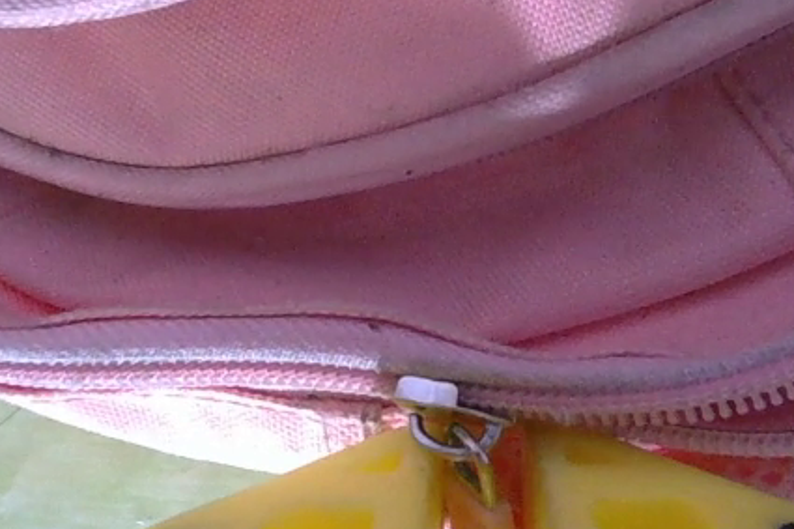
Input: what in-plane offset gets the end effector aligned with the bag at (x=589, y=73) in the wrist cam view
A rough figure will do.
Output: Jog 1 centimeter right and 4 centimeters up.
Input: How much approach distance remains between the fingertips and the bag at (x=589, y=73)? A rough figure will do.
Output: The bag at (x=589, y=73) is 2 centimeters ahead.
